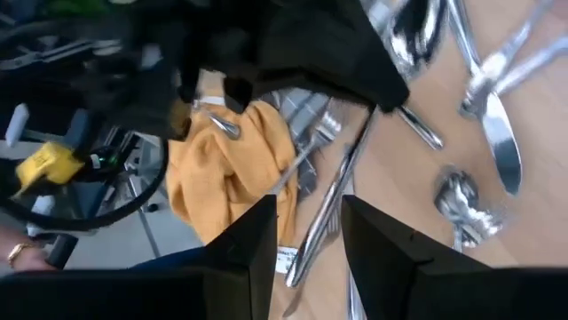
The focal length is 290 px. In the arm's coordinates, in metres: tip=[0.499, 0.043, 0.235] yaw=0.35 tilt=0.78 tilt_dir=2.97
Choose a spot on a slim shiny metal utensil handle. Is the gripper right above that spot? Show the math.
Slim shiny metal utensil handle: pixel (417, 124)
Spot straight below the gripper: (439, 178)
Offset right in the image ≈ -0.023 m
Offset up in the image ≈ 0.054 m
Image right, in the arm's axes = (cos(yaw), sin(yaw)) = (cos(0.35), sin(0.35)) = (0.939, 0.343)
Image up, in the arm's axes = (-sin(yaw), cos(yaw)) = (-0.343, 0.939)
Move = offset right × image right + offset up × image up = -0.023 × (0.939, 0.343) + 0.054 × (-0.343, 0.939) = (-0.040, 0.043) m
Goal = tip + move = (0.499, 0.043) + (-0.040, 0.043) = (0.459, 0.086) m
Length of the move = √((-0.040)² + 0.043²) = 0.059 m
Lined up (within 0.02 m)? 0.059 ≥ 0.02, so no
